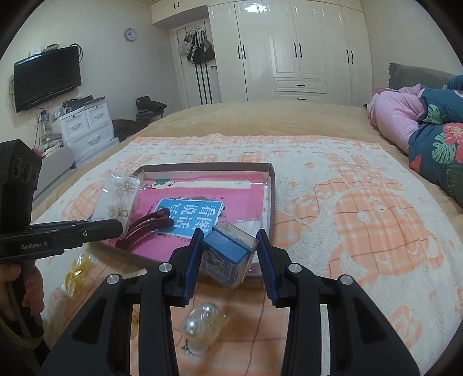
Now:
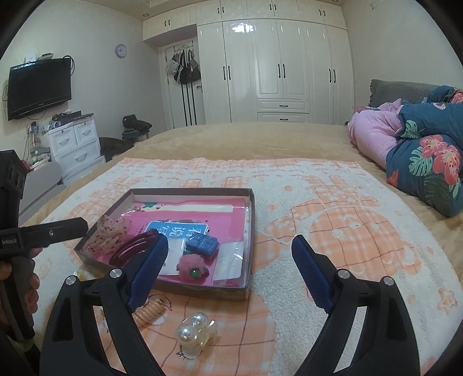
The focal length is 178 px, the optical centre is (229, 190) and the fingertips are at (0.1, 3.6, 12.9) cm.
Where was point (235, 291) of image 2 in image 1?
[251, 278]
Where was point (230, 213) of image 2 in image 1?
[248, 190]
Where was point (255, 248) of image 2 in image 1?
[275, 229]
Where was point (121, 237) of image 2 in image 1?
[130, 216]
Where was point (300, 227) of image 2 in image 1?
[324, 207]
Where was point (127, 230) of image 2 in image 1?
[136, 208]
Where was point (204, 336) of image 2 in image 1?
[213, 330]
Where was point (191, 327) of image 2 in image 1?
[199, 320]
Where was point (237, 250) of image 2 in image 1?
[253, 230]
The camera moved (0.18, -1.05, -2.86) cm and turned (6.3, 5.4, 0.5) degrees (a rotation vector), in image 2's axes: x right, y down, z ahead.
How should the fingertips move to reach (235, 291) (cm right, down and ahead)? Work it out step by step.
In image 1: (251, 278)
Lens distortion: too large to triangulate
Estimated depth ≈ 17.4 cm
Right of the camera ≈ 0.6 cm
Down from the camera ≈ 11.1 cm
Offset = (right, down, depth) - fingertips = (0.6, 11.1, 17.4) - (0.1, 3.6, 12.9) = (0.5, 7.5, 4.5) cm
Between the fingers? no
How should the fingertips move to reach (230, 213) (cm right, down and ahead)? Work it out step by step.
In image 1: (248, 190)
Lens distortion: small
With the camera's turn undone = (248, 190) rotated by (-6.3, -5.4, -0.5) degrees = (231, 210)
Disparity in y = 210 - 213 = -3 px, too small to triangulate
Estimated depth ≈ 35.2 cm
Right of the camera ≈ 0.2 cm
Down from the camera ≈ 4.7 cm
Offset = (right, down, depth) - fingertips = (0.2, 4.7, 35.2) - (0.1, 3.6, 12.9) = (0.1, 1.1, 22.3) cm
Between the fingers? no
